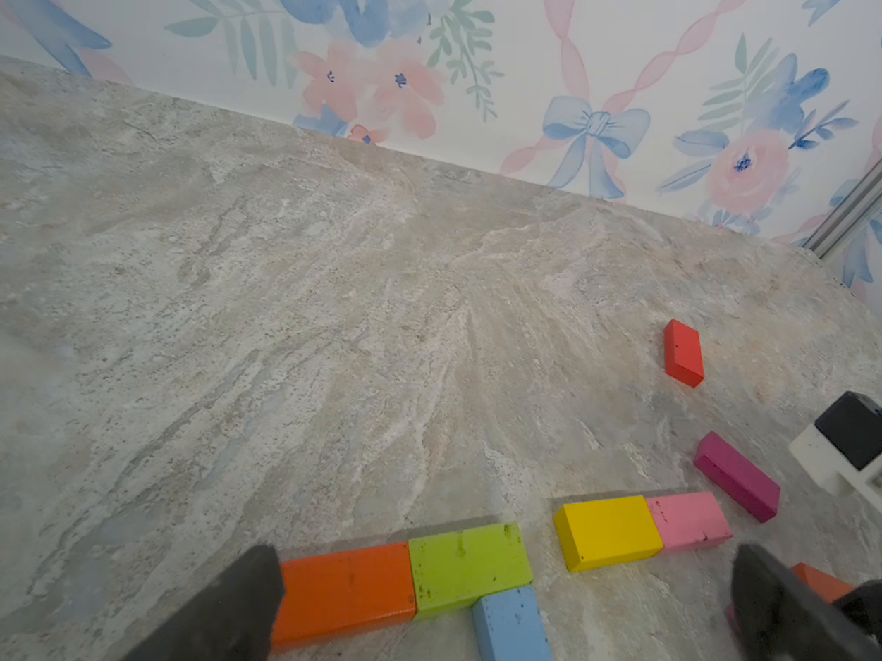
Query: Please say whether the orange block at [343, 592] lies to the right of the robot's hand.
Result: no
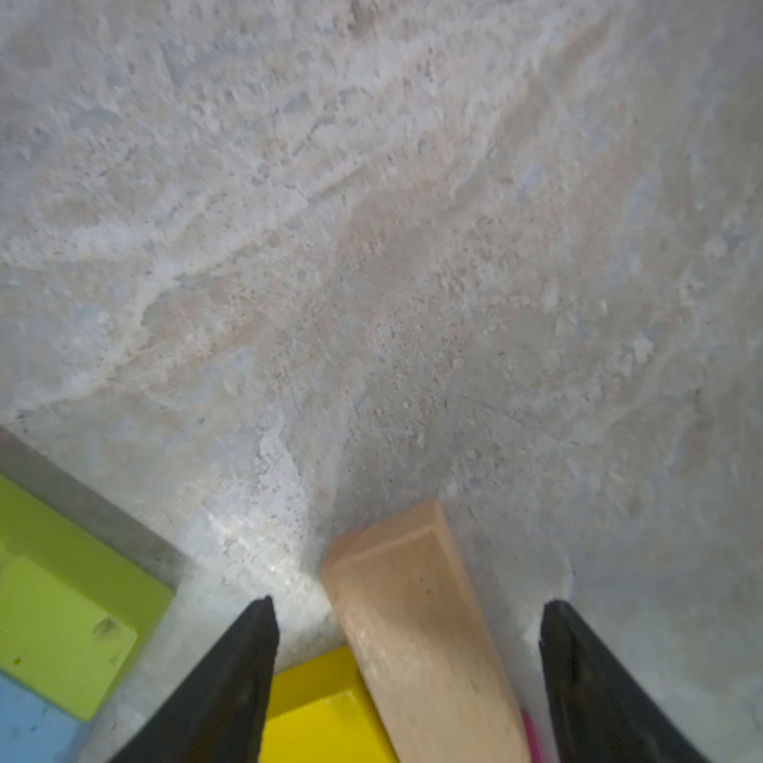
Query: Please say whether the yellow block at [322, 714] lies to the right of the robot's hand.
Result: no
